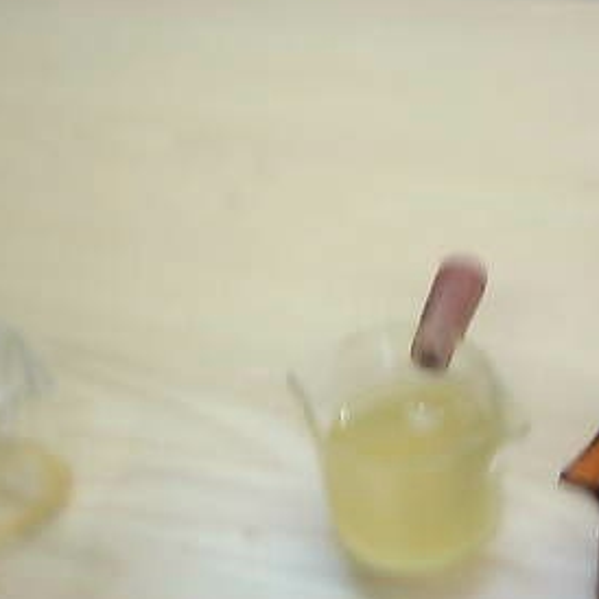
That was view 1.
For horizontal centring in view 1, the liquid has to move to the left.
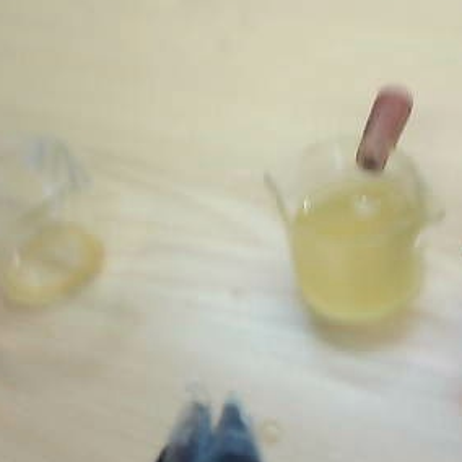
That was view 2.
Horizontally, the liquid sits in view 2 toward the right.
